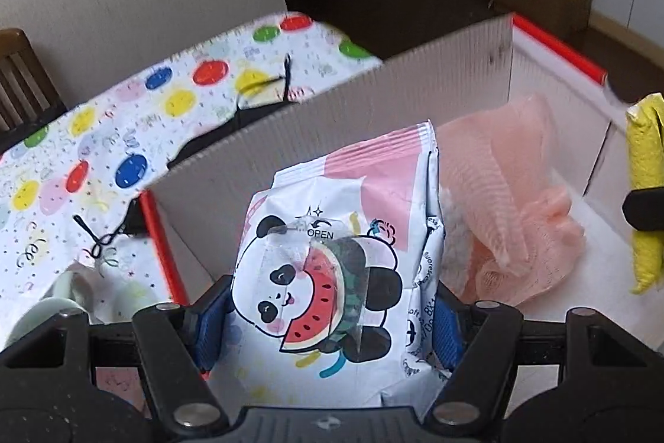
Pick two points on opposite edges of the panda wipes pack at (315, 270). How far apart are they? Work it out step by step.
True size ≈ 5.9 cm
Edge pixels: (235, 273), (439, 266)
Size in the image = sqrt((439 - 235)^2 + (273 - 266)^2) = 204 px
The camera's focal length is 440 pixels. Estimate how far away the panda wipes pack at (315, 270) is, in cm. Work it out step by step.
Depth = focal length * true size / size in the image = 440 * 5.9 / 204 = 12.7 cm
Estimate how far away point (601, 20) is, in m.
1.500
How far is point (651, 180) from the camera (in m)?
0.141
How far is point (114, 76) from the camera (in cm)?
112.2
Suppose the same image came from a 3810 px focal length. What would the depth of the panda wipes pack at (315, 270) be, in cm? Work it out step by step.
Depth = focal length * true size / size in the image = 3810 * 5.9 / 204 = 110.2 cm
